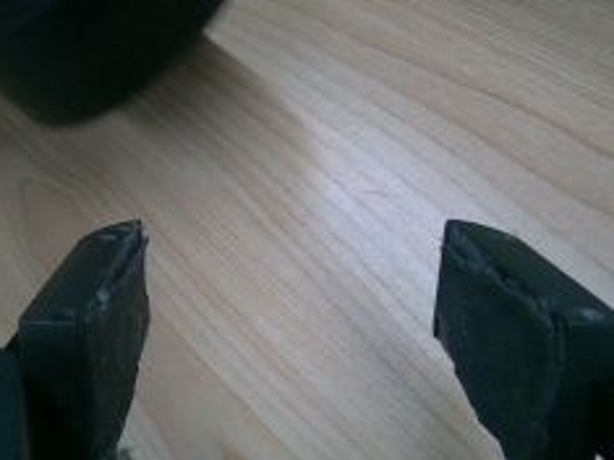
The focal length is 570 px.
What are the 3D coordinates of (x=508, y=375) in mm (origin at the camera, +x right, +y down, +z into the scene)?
(27, 20, 80)

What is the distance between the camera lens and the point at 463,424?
13.8 centimetres

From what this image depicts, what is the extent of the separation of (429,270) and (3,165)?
164 millimetres

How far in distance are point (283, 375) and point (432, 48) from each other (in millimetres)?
113

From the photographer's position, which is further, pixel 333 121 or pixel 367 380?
pixel 333 121

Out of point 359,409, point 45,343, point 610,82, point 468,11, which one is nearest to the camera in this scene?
point 45,343

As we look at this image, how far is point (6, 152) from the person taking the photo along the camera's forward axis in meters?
0.21

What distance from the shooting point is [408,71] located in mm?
186

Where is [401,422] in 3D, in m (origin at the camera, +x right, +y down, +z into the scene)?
(0.022, 0.047, 0.141)

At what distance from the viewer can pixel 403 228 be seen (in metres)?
0.16

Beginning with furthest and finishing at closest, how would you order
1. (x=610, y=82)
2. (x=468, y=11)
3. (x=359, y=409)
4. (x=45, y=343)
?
(x=468, y=11)
(x=610, y=82)
(x=359, y=409)
(x=45, y=343)

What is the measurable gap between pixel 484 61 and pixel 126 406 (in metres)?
0.15

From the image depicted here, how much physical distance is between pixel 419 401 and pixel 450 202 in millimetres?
55

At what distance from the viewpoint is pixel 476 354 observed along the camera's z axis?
0.288 ft

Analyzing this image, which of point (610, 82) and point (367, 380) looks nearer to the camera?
point (367, 380)

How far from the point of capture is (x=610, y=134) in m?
0.16

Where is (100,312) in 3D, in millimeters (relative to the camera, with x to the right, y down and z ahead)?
(-27, 11, 71)

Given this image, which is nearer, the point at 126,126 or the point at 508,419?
the point at 508,419

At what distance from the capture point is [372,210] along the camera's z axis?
6.57 inches

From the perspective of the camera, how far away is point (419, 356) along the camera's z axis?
0.481 ft

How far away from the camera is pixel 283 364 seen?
153mm

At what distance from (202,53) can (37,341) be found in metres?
0.17

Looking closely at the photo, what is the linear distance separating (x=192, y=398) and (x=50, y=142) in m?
0.12
